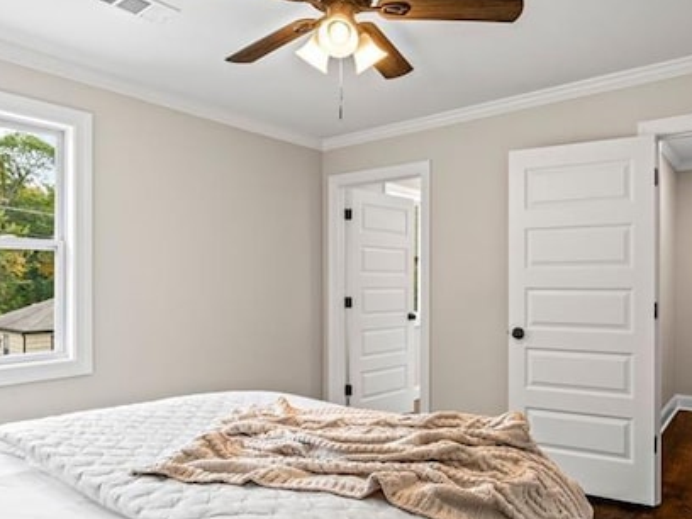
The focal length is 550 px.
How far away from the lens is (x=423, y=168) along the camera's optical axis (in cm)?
398

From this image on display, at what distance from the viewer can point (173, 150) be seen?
12.0 ft

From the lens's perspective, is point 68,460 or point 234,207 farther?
point 234,207

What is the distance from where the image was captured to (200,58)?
3081 millimetres

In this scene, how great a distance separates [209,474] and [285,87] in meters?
2.61

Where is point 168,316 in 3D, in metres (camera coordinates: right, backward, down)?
(-1.09, -3.55, 0.36)

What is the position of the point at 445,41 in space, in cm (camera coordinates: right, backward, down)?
(50, -277, -107)

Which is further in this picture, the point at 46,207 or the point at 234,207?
the point at 234,207

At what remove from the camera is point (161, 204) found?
3.57 metres

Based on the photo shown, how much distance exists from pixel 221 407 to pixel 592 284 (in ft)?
7.05

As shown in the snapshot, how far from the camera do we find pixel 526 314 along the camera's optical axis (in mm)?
3310

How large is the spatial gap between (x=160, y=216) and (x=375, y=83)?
154 cm

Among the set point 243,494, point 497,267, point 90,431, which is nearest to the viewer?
point 243,494

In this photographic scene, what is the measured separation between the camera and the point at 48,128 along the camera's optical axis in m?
3.16

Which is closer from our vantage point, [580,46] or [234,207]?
[580,46]

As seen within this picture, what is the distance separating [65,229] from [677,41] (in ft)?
10.9

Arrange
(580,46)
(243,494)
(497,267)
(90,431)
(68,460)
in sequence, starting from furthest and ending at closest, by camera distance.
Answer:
(497,267) > (580,46) > (90,431) > (68,460) > (243,494)

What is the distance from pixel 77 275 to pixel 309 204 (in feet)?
6.12

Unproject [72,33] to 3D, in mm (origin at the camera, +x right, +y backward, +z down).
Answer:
(-1285, -2839, -1067)

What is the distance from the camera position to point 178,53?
119 inches

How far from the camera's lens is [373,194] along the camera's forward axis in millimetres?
4740

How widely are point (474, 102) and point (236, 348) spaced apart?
231 cm

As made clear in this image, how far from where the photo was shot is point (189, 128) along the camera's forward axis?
3738mm
